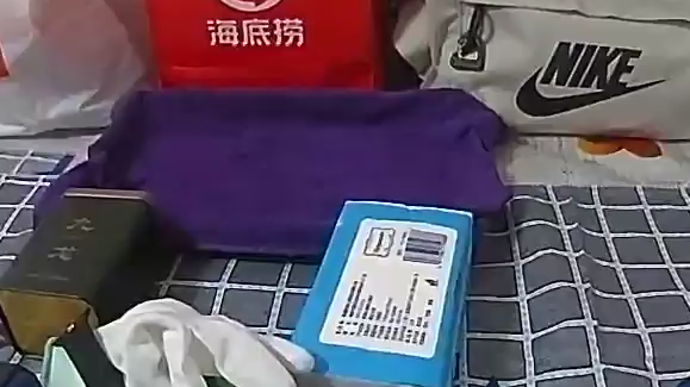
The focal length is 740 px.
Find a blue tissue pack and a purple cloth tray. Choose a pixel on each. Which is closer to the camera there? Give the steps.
Blue tissue pack: at (379, 320), depth ≈ 40.5 cm
Purple cloth tray: at (247, 170), depth ≈ 64.3 cm
Compare the depths: 40.5 < 64.3
Closer: blue tissue pack
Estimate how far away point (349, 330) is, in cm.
40.1
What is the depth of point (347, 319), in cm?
40.6
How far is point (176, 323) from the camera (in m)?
0.356
